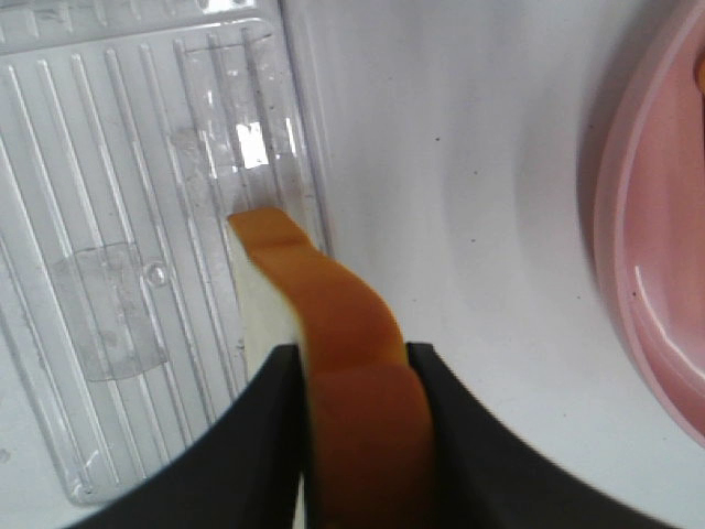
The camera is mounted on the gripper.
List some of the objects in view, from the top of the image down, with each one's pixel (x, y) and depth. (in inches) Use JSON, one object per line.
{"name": "clear plastic tray", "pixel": [131, 131], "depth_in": 7.2}
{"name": "pink plate", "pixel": [650, 209], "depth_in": 7.7}
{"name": "small orange object", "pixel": [371, 424], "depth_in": 3.3}

